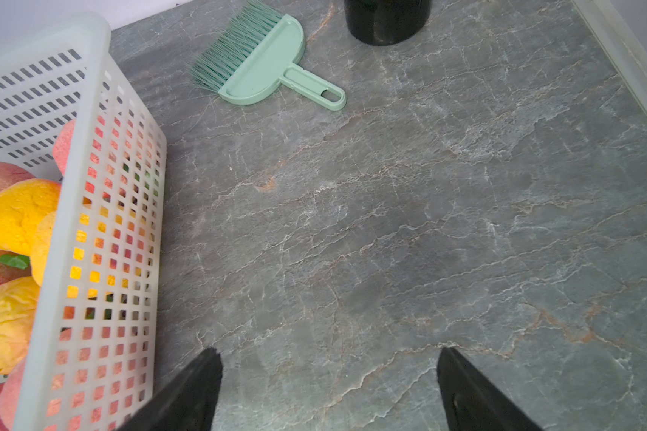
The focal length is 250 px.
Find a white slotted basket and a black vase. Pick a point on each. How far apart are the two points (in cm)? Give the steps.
White slotted basket: at (49, 81), depth ≈ 23.5 cm
Black vase: at (382, 22), depth ≈ 24.8 cm
Gap across the image ≈ 31.7 cm
Depth gap = 24.8 - 23.5 = 1.3 cm
Total distance = sqrt(gap across the image^2 + depth gap^2) = sqrt(31.7^2 + 1.3^2) = 31.7 cm
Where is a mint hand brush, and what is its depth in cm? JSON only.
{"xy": [253, 57], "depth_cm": 28.9}
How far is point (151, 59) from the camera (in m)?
0.34
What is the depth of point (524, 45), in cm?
23.3
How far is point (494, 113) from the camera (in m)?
0.22
